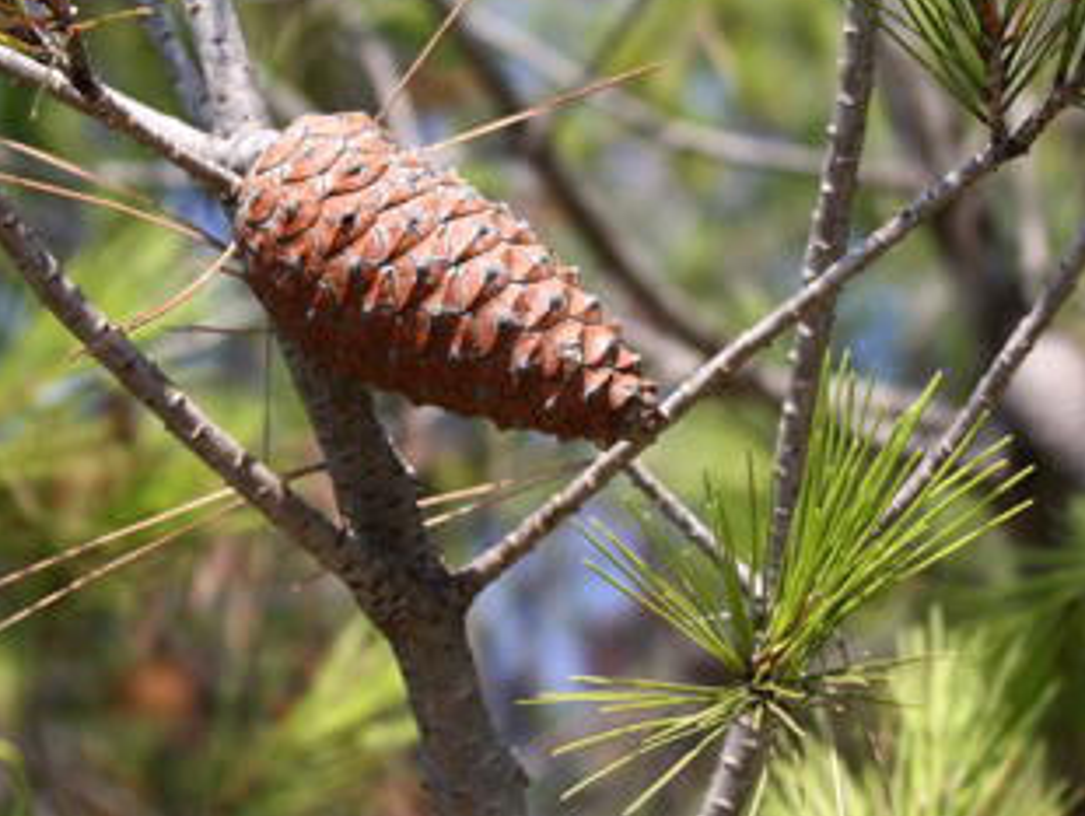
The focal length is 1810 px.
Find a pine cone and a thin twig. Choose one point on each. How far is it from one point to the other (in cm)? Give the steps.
Pine cone: pixel (428, 285), depth ≈ 32.1 cm
Thin twig: pixel (908, 229), depth ≈ 31.5 cm
Offset in the image plane ≈ 8.4 cm
Depth offset = 32.1 − 31.5 = 0.6 cm
Distance = √(offset in the image plane² + depth offset²) = √(8.4² + 0.6²) = 8.4 cm
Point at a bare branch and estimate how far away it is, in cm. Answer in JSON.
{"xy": [834, 204], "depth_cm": 34.7}
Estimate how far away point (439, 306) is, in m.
0.32
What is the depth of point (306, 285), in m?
0.33
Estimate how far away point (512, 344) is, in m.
0.32
